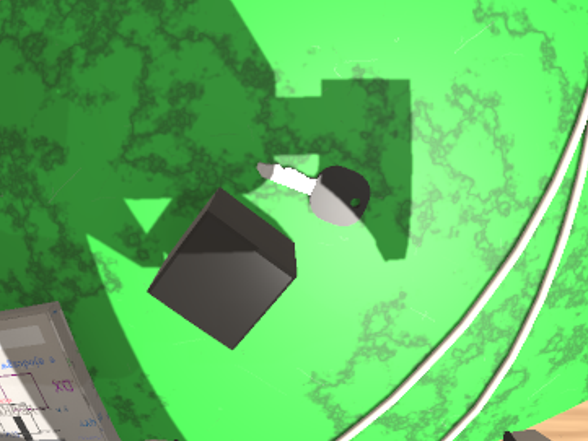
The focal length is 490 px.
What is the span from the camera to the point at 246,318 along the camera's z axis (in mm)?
160

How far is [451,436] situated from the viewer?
21.8 cm

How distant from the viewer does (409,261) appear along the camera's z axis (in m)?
0.195

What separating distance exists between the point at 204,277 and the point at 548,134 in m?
0.145

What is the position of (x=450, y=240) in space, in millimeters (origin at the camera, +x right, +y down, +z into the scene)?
(63, 8, 193)

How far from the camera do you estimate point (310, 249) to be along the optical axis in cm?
19.2

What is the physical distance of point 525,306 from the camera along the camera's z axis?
7.99 inches

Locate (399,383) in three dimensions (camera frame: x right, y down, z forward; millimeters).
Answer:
(48, 74, 211)

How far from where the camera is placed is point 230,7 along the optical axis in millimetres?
165

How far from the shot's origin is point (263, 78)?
0.568 ft

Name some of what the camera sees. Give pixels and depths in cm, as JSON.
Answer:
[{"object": "book", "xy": [12, 396], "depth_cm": 19.7}, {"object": "key", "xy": [326, 191], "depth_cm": 18.2}, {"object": "block", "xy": [225, 270], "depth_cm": 15.5}]

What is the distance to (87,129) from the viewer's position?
176mm

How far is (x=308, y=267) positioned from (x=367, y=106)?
6.6 centimetres
